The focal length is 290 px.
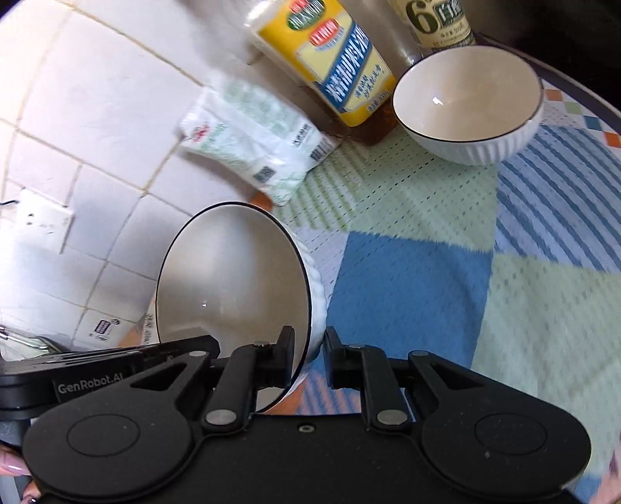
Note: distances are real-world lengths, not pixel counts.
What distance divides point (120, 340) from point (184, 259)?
0.501 meters

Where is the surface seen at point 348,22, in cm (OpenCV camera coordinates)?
(3.7, -20.9, 18.0)

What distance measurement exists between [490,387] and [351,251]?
17.6 centimetres

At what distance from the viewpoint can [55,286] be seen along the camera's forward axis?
14.51 inches

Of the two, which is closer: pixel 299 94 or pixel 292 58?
pixel 292 58

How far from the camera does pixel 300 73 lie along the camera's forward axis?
0.205 m

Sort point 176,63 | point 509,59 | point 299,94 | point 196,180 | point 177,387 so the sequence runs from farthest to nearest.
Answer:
point 196,180 > point 299,94 > point 176,63 > point 509,59 > point 177,387

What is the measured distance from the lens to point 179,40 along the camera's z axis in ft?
0.645

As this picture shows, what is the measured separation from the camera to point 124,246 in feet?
1.202

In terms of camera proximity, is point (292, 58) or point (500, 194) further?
point (292, 58)

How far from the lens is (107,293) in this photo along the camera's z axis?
0.421m

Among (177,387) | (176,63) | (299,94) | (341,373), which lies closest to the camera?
(177,387)

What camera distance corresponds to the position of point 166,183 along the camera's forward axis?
31.9 cm

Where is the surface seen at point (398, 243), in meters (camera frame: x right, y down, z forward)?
(0.067, -0.019, 0.203)

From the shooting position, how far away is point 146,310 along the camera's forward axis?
1.574 ft

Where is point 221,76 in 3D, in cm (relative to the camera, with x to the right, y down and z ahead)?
(-8.3, -19.1, 23.4)

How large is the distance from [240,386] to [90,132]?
0.328 m

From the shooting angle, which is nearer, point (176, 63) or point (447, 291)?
point (447, 291)

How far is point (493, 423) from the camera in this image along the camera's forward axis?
48 millimetres

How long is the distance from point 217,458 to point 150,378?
3.7 cm

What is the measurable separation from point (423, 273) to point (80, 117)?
1.190 ft

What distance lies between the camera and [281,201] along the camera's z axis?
30.6 centimetres

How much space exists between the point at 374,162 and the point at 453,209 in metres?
0.091
